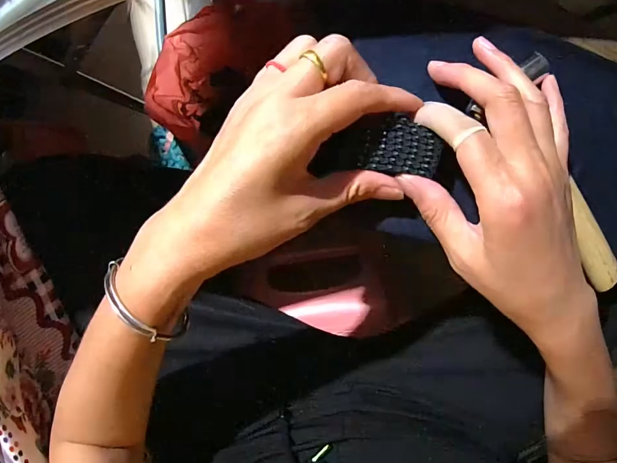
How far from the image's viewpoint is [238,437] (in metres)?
0.36

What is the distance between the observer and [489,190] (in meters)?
0.17

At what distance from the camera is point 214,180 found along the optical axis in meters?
0.18

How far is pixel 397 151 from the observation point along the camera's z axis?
19.7 centimetres

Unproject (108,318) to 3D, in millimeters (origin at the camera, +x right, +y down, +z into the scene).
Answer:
(-119, 48, 212)

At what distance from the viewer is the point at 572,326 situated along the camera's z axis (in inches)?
7.24

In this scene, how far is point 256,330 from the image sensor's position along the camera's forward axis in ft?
1.45

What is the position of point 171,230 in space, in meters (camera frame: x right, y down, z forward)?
(-0.067, -0.001, 0.189)

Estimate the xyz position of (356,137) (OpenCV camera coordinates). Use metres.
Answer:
(0.022, -0.045, 0.191)

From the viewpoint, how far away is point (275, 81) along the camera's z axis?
18.0 cm

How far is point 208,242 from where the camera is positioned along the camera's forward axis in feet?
0.60

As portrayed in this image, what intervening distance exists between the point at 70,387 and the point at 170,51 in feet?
1.54

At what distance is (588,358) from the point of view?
19.6 cm
